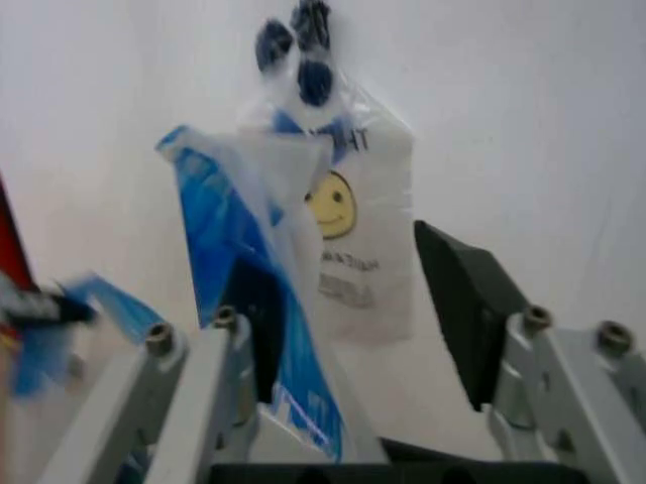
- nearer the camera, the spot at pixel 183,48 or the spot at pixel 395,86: the spot at pixel 395,86
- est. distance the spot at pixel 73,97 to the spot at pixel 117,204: 0.174 m
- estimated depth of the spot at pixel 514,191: 0.441 m
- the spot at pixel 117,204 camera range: 0.672 m
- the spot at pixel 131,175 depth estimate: 0.640 m
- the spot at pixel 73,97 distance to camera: 0.639 m
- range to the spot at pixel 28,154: 0.726 m
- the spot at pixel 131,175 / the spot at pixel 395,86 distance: 0.516 m
